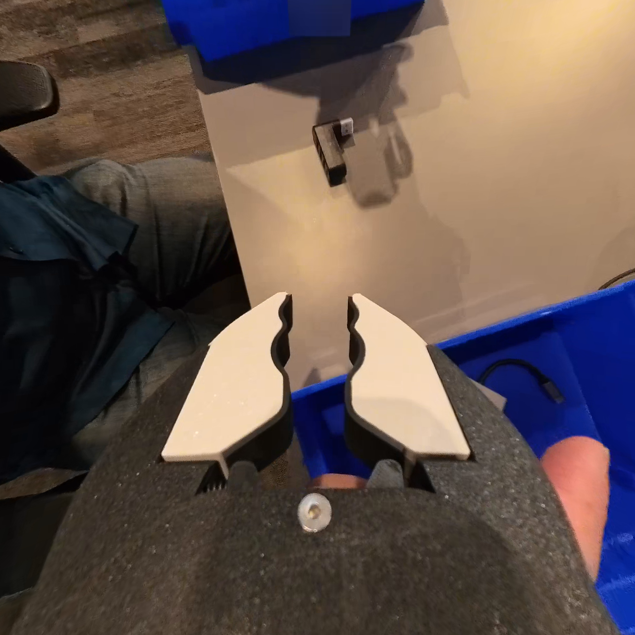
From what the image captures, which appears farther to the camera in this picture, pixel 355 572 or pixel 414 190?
pixel 414 190

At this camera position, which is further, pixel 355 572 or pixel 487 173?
pixel 487 173

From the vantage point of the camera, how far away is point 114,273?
17.03 inches

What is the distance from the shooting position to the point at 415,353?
0.090 m

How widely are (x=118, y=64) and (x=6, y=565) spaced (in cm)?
165.4

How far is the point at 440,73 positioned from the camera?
0.311 metres

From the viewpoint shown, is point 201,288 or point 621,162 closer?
point 621,162

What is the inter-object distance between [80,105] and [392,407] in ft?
5.715

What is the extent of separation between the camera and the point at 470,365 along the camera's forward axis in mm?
288

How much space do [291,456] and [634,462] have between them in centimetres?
31.9

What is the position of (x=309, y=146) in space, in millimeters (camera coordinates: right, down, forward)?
(-8, -192, 312)

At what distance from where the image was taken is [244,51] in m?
0.321

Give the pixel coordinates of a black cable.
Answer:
[536,371]

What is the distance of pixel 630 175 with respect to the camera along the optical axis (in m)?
0.295

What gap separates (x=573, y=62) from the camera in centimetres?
30.4

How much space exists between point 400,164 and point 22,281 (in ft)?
1.439

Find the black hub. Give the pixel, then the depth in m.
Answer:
[330, 154], 0.290 m

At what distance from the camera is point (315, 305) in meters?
0.302

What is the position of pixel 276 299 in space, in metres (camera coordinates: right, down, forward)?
(-0.017, -0.008, 0.120)
